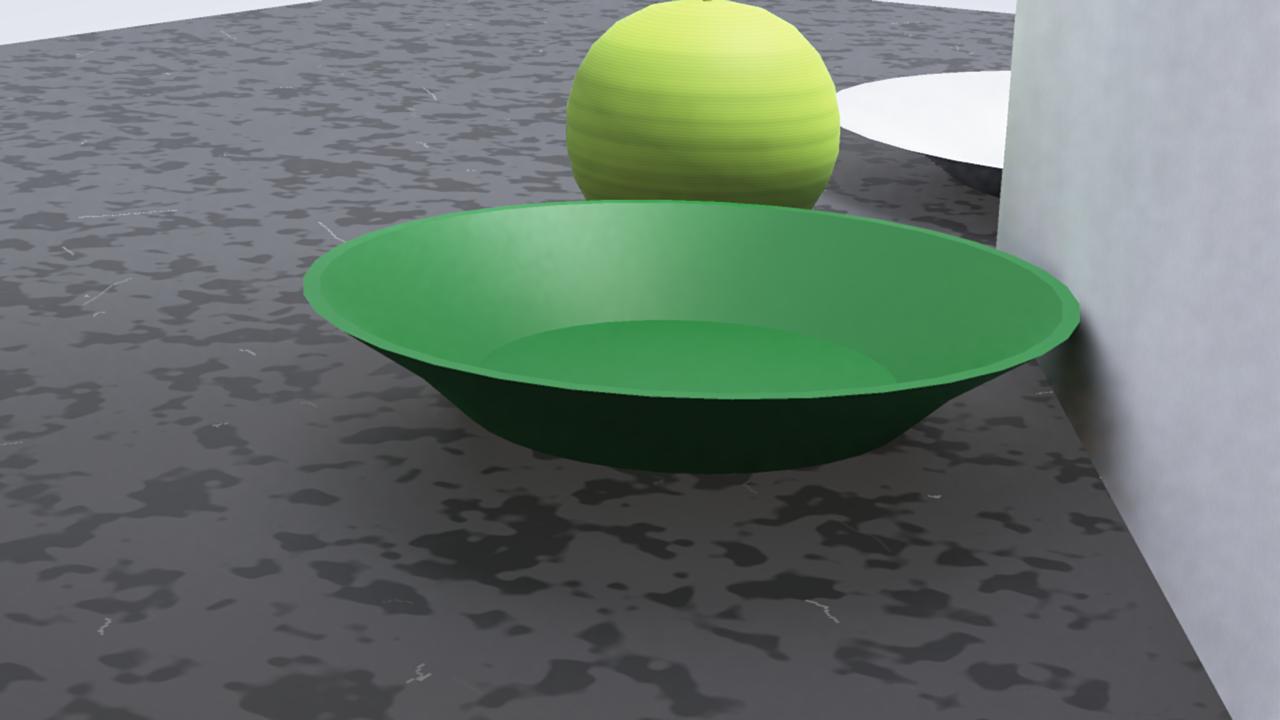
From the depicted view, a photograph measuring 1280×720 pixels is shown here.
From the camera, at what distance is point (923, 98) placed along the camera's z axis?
64.3 cm

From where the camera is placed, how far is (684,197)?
461mm

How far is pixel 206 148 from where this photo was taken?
0.601m

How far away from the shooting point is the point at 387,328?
1.222 feet

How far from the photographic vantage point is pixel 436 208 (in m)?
0.533

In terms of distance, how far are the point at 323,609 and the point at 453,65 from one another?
0.505 m

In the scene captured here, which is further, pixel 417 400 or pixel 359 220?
pixel 359 220

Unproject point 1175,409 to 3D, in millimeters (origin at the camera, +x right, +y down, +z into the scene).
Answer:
(78, 7, 298)

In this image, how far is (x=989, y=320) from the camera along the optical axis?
0.386 meters

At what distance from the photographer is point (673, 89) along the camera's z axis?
0.457 m

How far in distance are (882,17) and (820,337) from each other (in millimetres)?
564

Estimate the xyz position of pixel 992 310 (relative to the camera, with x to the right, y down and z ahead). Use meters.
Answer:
(0.067, -0.009, 0.389)

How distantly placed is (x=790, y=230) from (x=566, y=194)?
131mm

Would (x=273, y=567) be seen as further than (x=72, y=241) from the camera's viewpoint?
No

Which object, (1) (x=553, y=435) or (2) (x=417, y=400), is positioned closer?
(1) (x=553, y=435)

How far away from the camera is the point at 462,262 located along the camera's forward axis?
0.415 metres

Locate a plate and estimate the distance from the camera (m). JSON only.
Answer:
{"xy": [690, 326], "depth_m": 0.417}

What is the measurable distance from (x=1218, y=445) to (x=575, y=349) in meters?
0.154
